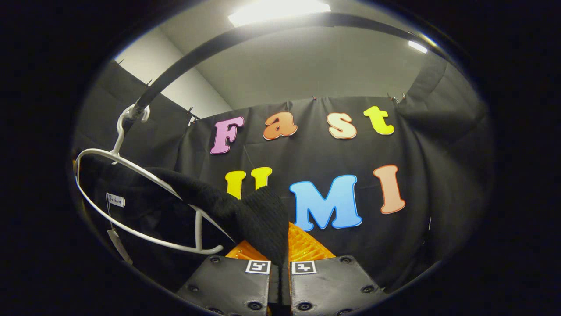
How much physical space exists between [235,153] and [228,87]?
2.042 m

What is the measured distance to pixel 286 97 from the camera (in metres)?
2.360

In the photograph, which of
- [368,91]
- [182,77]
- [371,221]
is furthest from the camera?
[368,91]

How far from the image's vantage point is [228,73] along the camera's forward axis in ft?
5.882

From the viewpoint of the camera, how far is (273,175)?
0.724m

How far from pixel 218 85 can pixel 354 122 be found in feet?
7.961

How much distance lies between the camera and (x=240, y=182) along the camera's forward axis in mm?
742

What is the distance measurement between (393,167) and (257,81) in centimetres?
234.2

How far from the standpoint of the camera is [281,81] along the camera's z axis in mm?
2022

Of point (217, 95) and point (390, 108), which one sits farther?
point (217, 95)

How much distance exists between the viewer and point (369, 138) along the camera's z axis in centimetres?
68.9

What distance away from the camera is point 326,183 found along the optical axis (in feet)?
2.105

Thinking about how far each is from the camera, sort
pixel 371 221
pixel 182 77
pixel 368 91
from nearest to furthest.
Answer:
pixel 371 221 → pixel 182 77 → pixel 368 91

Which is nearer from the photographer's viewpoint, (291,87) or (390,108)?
(390,108)

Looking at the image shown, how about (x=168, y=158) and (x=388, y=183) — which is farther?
(x=168, y=158)

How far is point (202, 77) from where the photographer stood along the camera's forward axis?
1812 mm

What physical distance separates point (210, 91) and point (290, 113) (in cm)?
204.8

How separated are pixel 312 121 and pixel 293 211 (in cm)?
60.7

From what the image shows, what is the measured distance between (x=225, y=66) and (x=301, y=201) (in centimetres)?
238.4

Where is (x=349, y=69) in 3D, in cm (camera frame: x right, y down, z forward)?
(110.1, -170.1, 163.3)

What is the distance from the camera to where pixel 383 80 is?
5.373 ft

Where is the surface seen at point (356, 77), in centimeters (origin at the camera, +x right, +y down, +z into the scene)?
(128.2, -163.1, 176.7)

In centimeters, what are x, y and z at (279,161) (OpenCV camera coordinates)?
(-1.0, -0.1, 75.5)
